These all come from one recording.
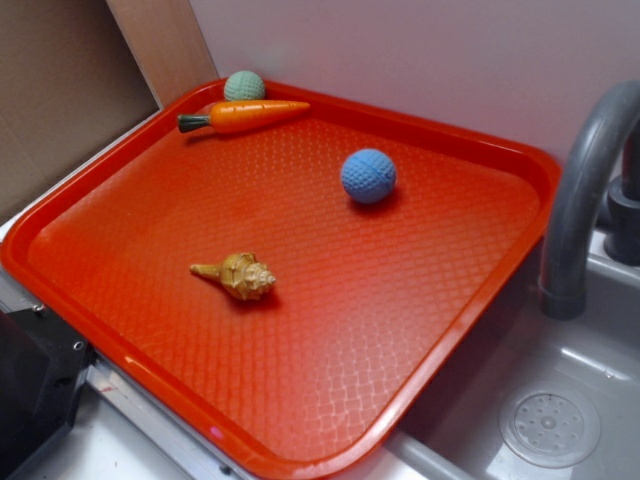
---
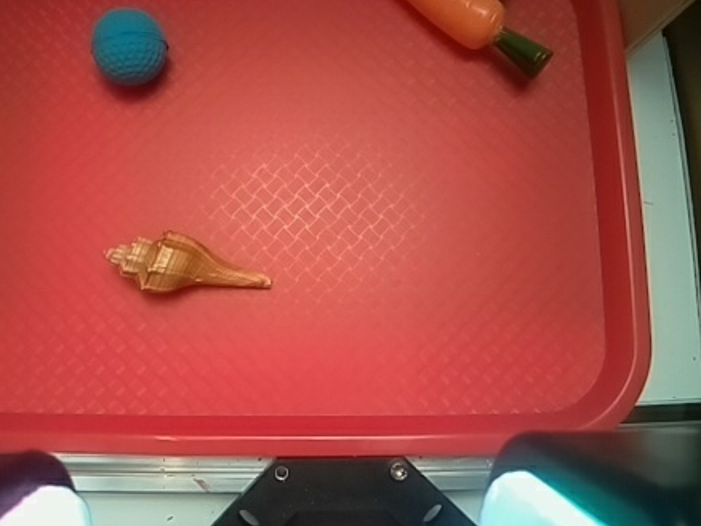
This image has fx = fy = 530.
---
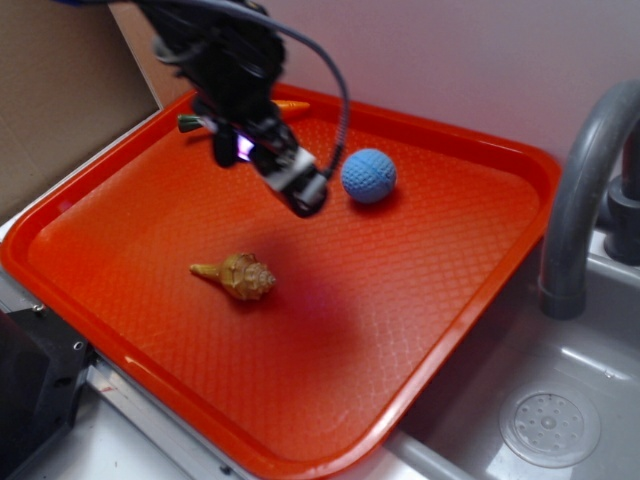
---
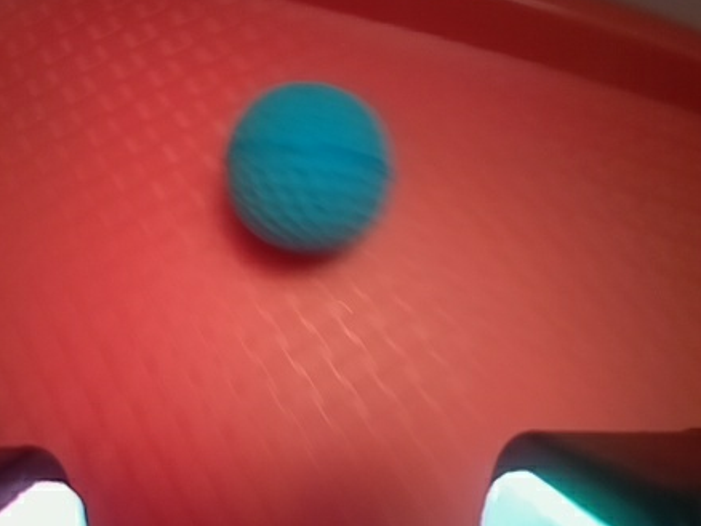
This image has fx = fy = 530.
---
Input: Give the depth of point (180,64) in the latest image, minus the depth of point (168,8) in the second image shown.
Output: -146 millimetres
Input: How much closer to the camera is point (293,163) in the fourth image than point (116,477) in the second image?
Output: 129 millimetres
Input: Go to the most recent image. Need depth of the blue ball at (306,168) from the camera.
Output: ~133 millimetres
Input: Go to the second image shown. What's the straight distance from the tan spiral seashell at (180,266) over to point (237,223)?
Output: ~43 millimetres
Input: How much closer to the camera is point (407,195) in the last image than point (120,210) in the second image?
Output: 124 millimetres
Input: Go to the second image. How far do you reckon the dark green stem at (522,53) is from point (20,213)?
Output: ~293 millimetres
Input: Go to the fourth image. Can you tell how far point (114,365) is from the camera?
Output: ~131 millimetres
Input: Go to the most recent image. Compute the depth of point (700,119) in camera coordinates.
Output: ~185 millimetres
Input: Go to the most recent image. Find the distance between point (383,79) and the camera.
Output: ~169 millimetres
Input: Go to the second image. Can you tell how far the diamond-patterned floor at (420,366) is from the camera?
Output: ~289 millimetres
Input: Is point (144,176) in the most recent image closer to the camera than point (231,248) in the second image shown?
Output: yes
